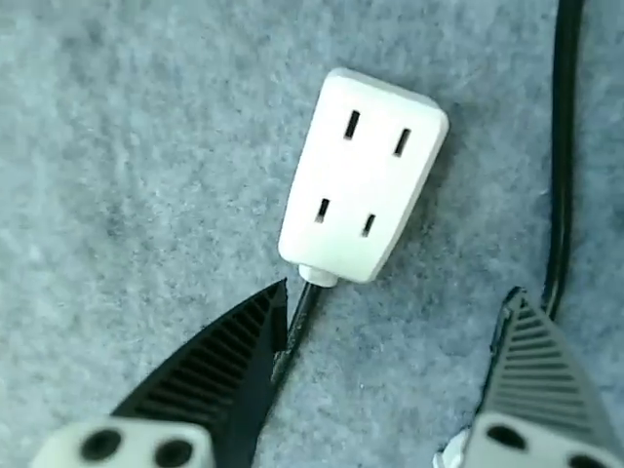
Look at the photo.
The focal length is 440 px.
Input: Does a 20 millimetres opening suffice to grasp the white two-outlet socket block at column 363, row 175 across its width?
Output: no
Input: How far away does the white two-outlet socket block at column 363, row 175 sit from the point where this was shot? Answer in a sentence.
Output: From where the picture was taken, the white two-outlet socket block at column 363, row 175 is about 11.0 centimetres away.
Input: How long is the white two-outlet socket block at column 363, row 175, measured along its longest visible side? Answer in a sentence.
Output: Measured along its longest side, the white two-outlet socket block at column 363, row 175 is about 6.0 centimetres.
